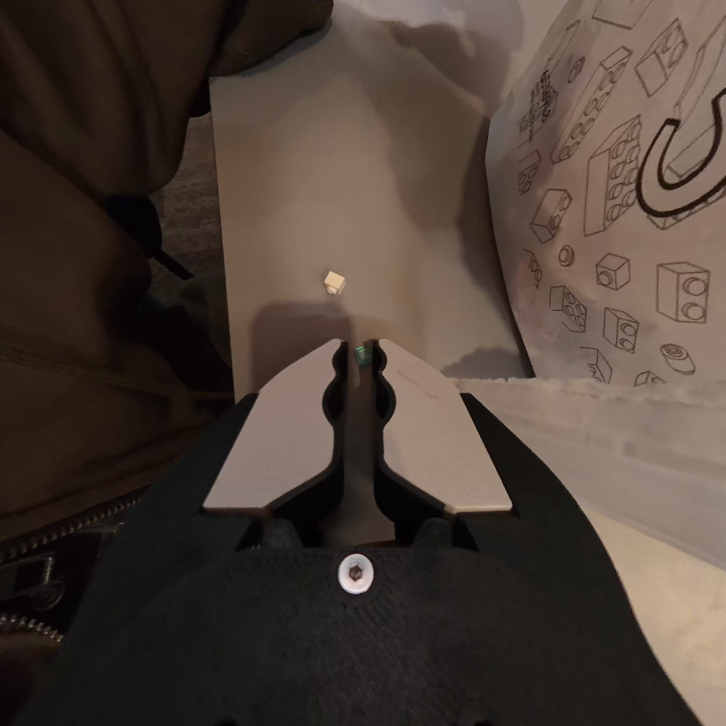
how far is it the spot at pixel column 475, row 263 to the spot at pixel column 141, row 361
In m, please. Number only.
0.182
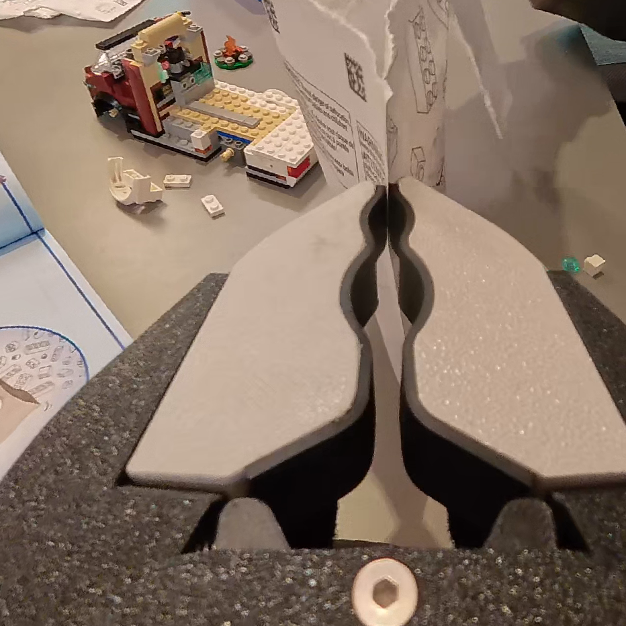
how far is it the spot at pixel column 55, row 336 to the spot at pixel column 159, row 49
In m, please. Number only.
0.194
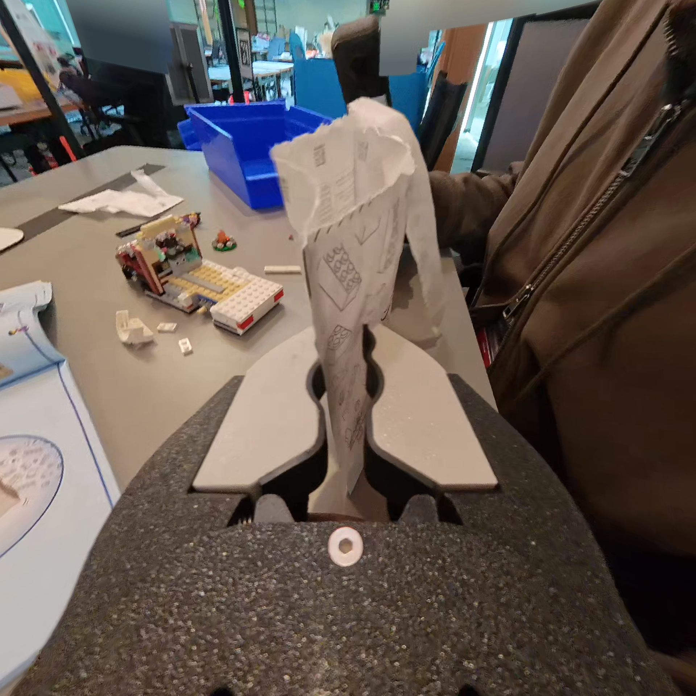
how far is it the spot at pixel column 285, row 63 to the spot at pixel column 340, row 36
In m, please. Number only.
6.174
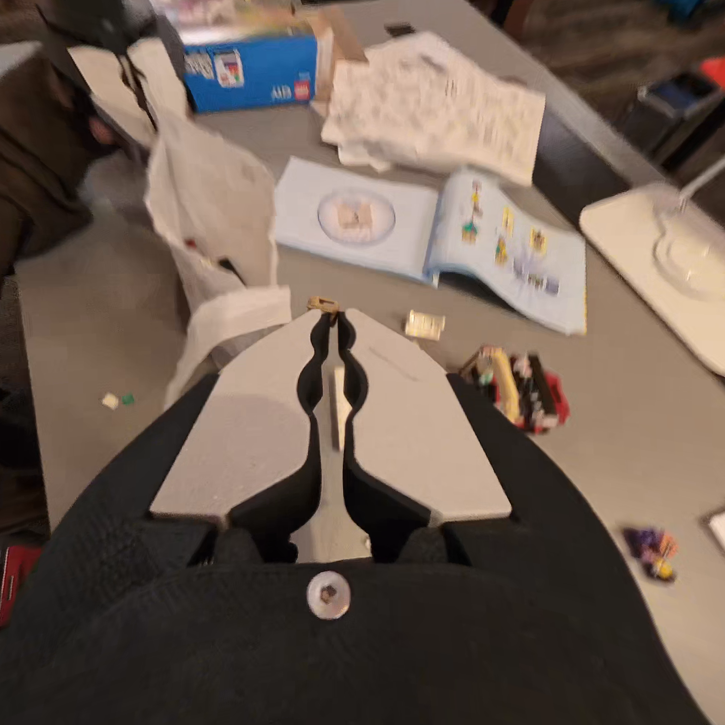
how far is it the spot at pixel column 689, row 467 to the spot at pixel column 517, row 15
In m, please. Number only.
2.860
